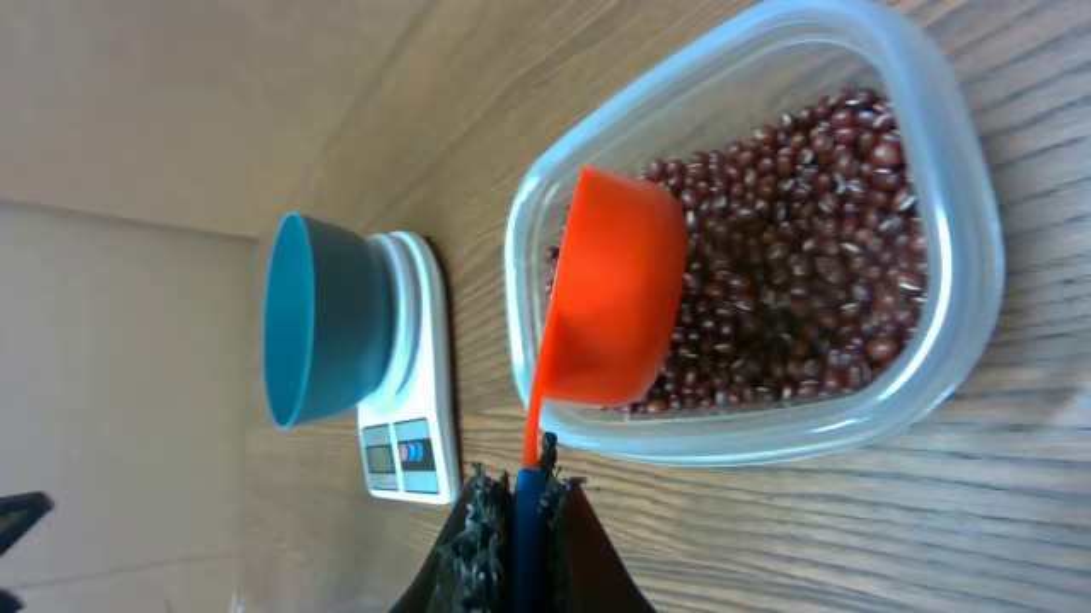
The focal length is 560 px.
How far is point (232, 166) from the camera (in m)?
0.81
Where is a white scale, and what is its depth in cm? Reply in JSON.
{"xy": [403, 414], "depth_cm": 43.2}
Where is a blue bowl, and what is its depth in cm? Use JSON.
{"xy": [328, 286], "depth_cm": 37.0}
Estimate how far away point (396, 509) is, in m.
0.48
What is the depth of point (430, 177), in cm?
47.5
